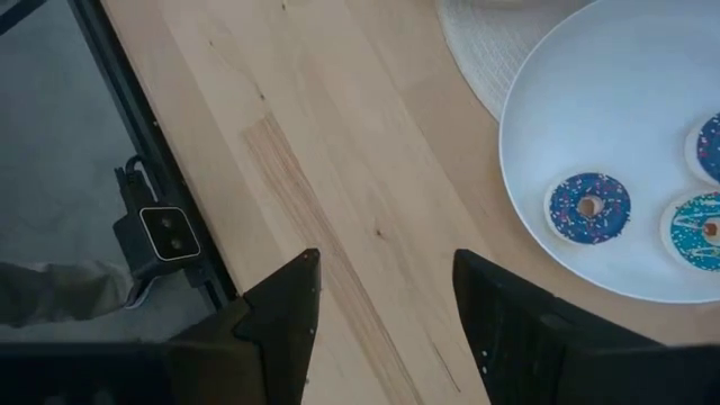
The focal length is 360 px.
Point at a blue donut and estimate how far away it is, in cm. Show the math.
Pixel: (586, 230)
Edges: (588, 172), (588, 243)
Size in pixels = 243 - 172 = 71 px
Actual size ≈ 4.5 cm
Depth = focal length * actual size / size in pixels = 360 * 4.5 / 71 = 22.8 cm
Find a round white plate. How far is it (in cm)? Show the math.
Pixel: (615, 89)
Edges: (500, 151), (683, 151)
Size in pixels = 683 - 500 = 183 px
Actual size ≈ 11.8 cm
Depth = focal length * actual size / size in pixels = 360 * 11.8 / 183 = 23.2 cm
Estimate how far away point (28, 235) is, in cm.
122.7
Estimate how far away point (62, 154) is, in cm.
118.6
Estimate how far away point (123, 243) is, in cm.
25.5
